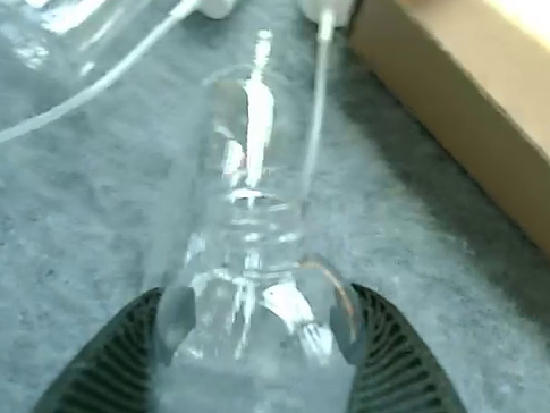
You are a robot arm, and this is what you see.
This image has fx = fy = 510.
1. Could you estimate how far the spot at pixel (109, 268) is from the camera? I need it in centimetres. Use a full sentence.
The camera is separated from the spot at pixel (109, 268) by 17.3 cm.
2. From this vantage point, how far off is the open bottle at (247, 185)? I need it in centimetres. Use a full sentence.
In this image, the depth of the open bottle at (247, 185) is roughly 17.3 cm.
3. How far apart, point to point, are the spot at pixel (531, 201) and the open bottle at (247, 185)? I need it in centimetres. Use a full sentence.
In the real scene, the spot at pixel (531, 201) and the open bottle at (247, 185) are separated by 9.6 cm, point to point.
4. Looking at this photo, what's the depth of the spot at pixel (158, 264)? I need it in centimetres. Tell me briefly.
The spot at pixel (158, 264) sits 17.5 cm from the camera.
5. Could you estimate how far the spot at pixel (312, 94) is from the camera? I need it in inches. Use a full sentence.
The camera sees the spot at pixel (312, 94) at a depth of 7.9 in.
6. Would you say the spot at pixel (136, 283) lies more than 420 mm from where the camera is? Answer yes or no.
No.
